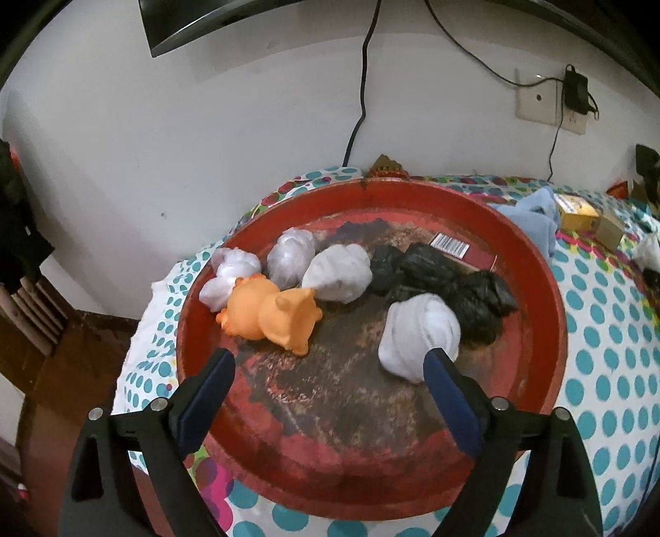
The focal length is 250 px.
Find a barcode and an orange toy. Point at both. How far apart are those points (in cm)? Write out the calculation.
Barcode: pixel (448, 245), depth ≈ 20.4 cm
Orange toy: pixel (289, 314), depth ≈ 16.7 cm
Gap across the image ≈ 14.1 cm
Depth gap = 20.4 − 16.7 = 3.7 cm
Straight-line distance = √(gap across the image² + depth gap²) = √(14.1² + 3.7²) = 14.6 cm
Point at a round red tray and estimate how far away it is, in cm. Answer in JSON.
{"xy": [324, 433], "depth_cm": 14.8}
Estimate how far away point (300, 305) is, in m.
0.18
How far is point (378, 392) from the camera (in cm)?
16.2
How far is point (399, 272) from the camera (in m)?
0.21
